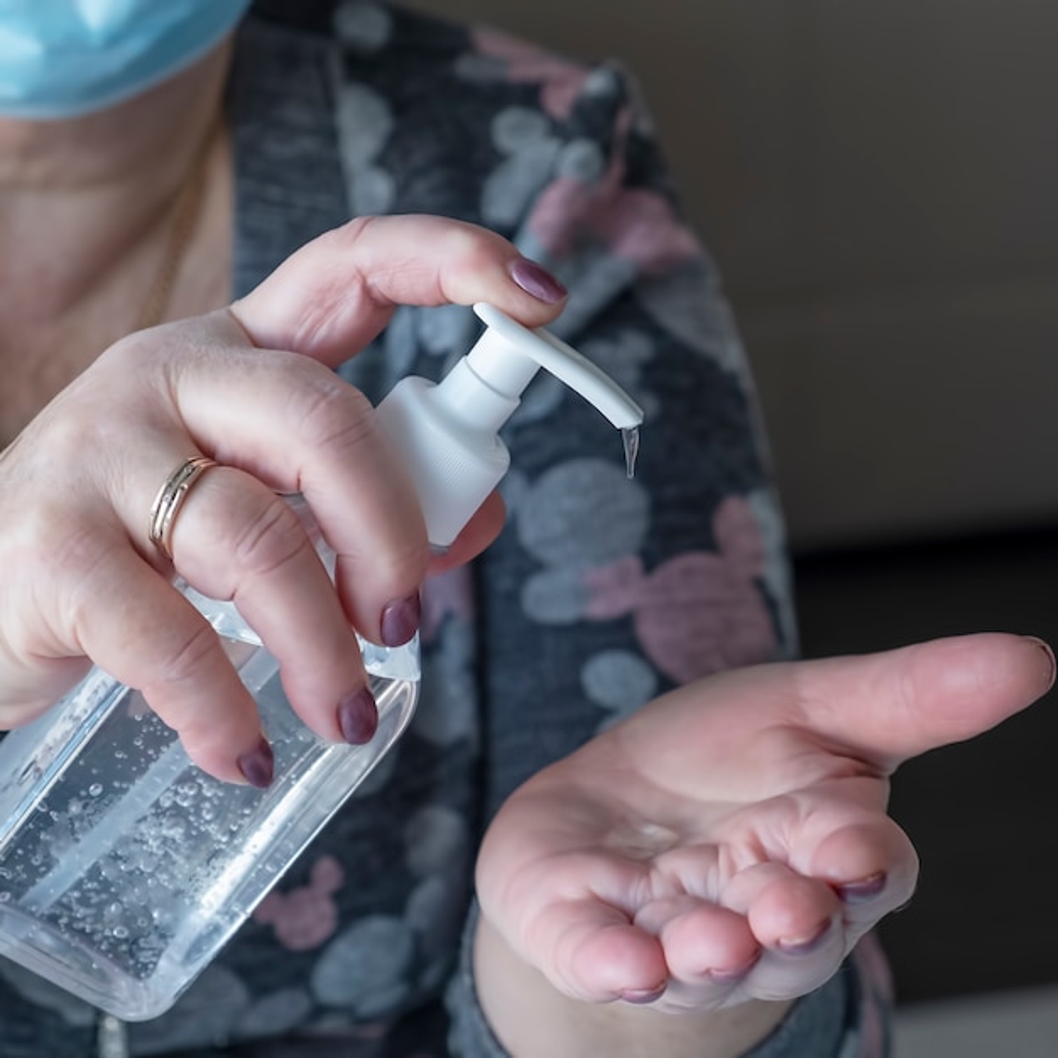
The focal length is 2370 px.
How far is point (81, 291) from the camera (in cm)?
73.4
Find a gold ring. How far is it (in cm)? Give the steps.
Position in the image: (174, 501)
Endpoints: (154, 545), (195, 457)
Apparent span = √((195 − 154)² + (545 − 457)²) = 97 px
True span ≈ 2.0 cm
Distance from the camera = focal length × true span ÷ apparent span = 2370 × 2.0 ÷ 97 = 48.9 cm
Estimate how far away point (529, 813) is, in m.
0.568
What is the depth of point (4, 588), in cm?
49.5
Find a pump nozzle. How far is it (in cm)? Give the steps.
Position in the image: (479, 413)
Endpoints: (411, 470), (577, 352)
Apparent span = √((577 − 411)² + (470 − 352)²) = 204 px
True span ≈ 4.2 cm
Distance from the camera = focal length × true span ÷ apparent span = 2370 × 4.2 ÷ 204 = 48.8 cm
